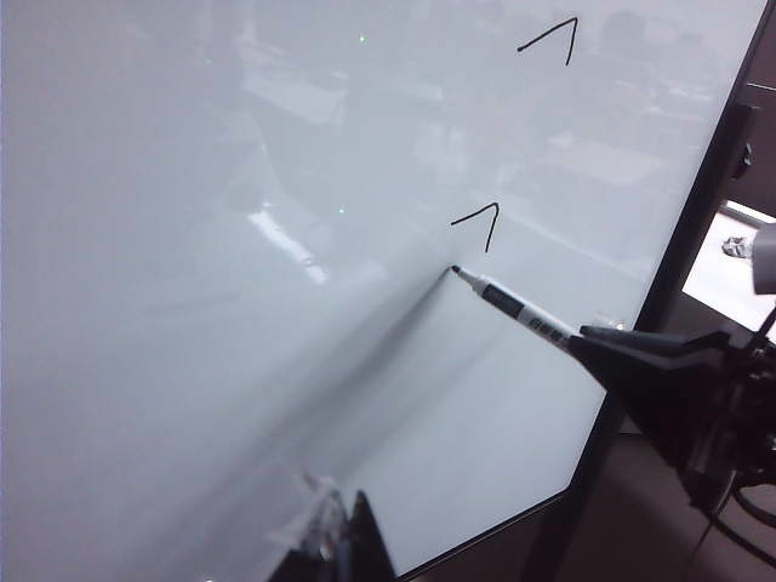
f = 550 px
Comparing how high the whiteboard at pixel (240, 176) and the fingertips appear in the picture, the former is higher.
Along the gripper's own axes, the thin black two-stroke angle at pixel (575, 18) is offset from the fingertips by 11.8cm right, 6.1cm up and 32.9cm forward.
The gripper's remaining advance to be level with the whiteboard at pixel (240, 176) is 19.6cm.
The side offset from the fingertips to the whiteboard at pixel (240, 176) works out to 6.9cm left.
